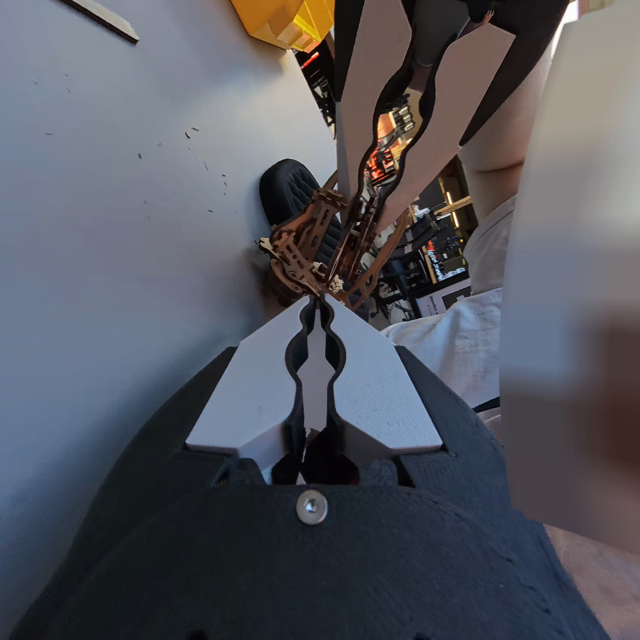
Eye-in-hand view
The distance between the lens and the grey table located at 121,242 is 11 cm.
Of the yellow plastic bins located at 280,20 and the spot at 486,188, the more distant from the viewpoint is the spot at 486,188.
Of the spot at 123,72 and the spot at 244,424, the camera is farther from the spot at 123,72.
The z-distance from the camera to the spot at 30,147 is 9 cm.
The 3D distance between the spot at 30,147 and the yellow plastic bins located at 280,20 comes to 33 cm.
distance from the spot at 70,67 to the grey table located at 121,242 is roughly 8 cm
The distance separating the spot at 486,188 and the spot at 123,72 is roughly 40 cm.
